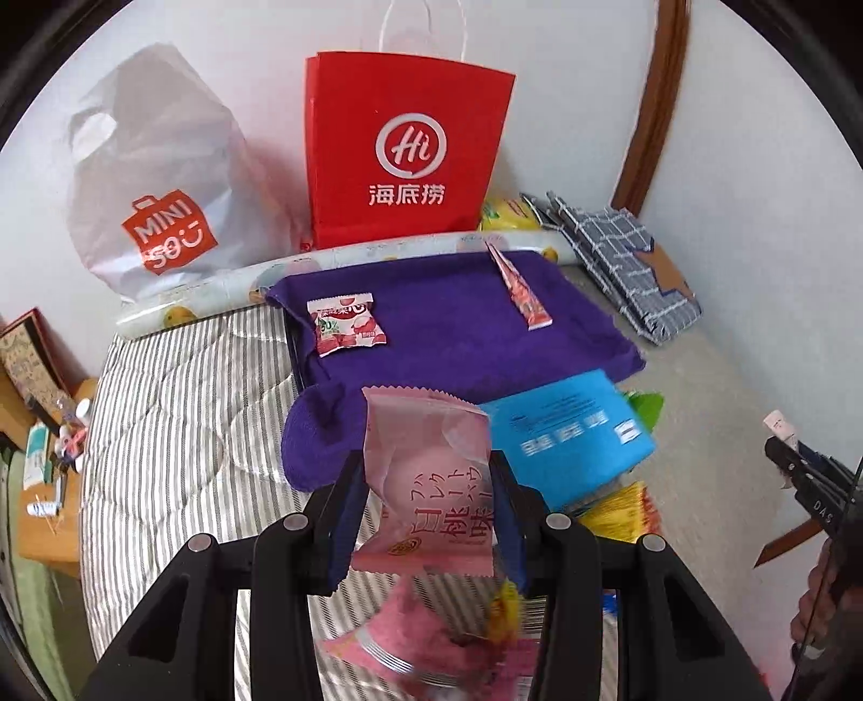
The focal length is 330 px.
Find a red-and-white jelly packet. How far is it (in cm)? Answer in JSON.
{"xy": [346, 327], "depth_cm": 29.5}
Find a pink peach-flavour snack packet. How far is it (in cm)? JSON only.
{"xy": [432, 475], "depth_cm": 10.3}
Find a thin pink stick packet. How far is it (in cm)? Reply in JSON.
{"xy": [521, 286], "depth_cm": 36.4}
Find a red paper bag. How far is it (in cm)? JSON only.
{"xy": [405, 157], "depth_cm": 32.2}
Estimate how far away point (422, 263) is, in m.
0.364
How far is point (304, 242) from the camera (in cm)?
41.1
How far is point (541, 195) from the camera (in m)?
0.566
